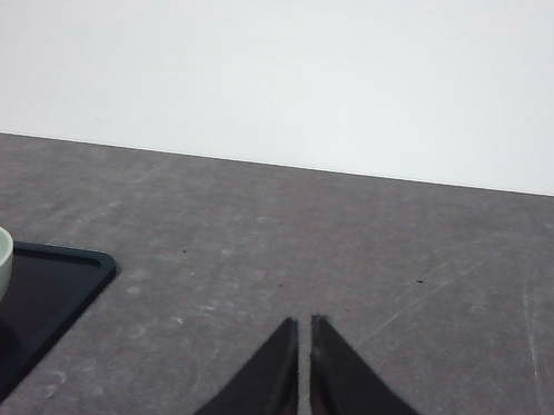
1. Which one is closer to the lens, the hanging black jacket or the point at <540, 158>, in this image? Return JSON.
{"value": null}
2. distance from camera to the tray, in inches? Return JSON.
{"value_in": 16}
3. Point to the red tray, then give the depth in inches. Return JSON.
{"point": null, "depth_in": null}
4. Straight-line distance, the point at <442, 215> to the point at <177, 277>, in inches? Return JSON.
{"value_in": 13}
